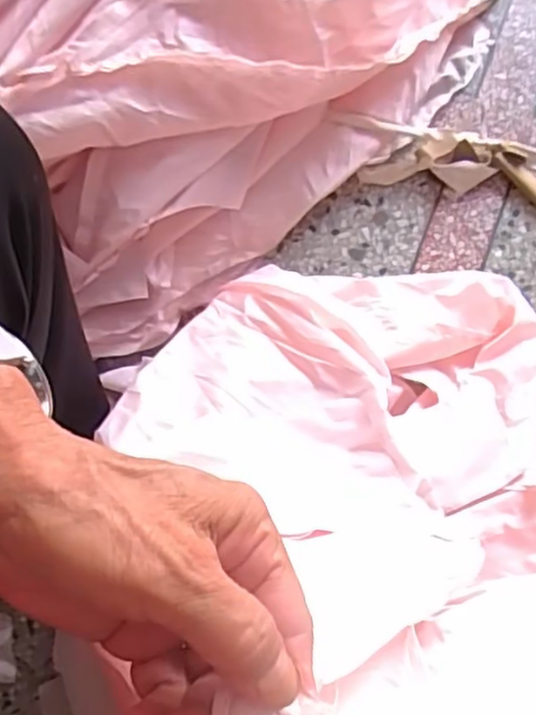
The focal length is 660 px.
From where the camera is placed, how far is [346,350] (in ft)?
1.912

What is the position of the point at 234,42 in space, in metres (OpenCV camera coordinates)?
(-0.025, -0.259, 0.602)

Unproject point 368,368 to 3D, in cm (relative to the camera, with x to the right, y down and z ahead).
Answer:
(8.7, 1.1, 56.6)

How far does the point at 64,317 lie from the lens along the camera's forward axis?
481 mm

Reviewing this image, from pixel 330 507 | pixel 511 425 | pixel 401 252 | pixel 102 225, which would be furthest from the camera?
pixel 401 252

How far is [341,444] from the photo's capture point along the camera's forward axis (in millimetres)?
538

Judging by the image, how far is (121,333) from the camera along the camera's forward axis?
0.653 m

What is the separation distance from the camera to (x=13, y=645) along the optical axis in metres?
0.596

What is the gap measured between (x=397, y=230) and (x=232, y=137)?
0.196 metres

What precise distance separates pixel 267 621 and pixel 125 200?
484 mm

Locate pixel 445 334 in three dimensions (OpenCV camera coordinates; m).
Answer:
(0.165, -0.019, 0.604)

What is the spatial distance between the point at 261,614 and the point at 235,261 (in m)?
0.521

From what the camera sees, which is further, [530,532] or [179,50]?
[179,50]

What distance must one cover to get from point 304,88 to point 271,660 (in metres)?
0.547

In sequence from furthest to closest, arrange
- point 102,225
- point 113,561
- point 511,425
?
1. point 102,225
2. point 511,425
3. point 113,561

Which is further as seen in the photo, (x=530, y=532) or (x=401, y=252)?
(x=401, y=252)

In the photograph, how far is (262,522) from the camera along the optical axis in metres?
0.226

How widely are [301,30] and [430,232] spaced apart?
226 millimetres

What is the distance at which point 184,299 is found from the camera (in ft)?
2.200

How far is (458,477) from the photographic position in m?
0.528

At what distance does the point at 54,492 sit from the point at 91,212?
1.532 feet

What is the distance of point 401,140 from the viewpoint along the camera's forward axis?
71.6cm

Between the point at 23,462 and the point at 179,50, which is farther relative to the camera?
the point at 179,50
